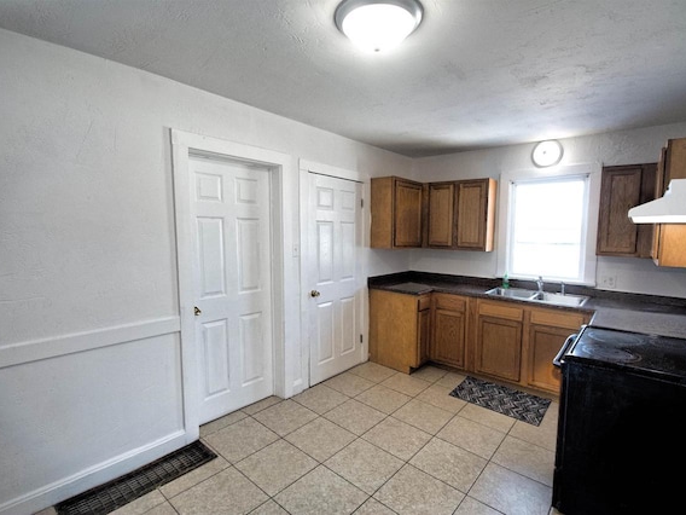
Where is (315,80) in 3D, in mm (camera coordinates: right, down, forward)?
(-163, -1087, 2108)

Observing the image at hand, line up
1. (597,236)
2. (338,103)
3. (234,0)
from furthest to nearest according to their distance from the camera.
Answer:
(597,236) → (338,103) → (234,0)

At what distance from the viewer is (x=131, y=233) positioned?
2075 millimetres

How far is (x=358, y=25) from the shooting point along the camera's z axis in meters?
1.44

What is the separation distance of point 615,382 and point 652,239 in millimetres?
1516

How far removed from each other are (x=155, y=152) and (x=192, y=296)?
3.10 feet

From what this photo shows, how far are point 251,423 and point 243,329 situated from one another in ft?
2.36

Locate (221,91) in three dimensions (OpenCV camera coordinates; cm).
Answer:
(-81, -112, 234)

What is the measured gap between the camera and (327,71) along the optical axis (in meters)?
1.99

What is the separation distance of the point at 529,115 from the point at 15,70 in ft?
10.5

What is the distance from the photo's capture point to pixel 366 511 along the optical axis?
1800 mm

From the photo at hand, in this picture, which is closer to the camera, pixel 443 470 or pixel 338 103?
pixel 443 470

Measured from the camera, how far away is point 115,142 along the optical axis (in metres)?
2.00

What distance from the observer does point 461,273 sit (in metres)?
4.00

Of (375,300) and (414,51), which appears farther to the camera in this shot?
(375,300)

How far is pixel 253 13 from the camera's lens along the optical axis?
4.83 feet

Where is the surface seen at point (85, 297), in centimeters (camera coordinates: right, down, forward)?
(-142, 22, 194)

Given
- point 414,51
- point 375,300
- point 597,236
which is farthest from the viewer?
point 375,300

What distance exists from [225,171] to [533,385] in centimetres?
318

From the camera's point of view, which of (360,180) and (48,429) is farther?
(360,180)

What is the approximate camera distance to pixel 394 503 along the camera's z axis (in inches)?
72.9

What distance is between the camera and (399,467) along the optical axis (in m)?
2.14

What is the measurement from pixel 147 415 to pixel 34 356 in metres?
0.72
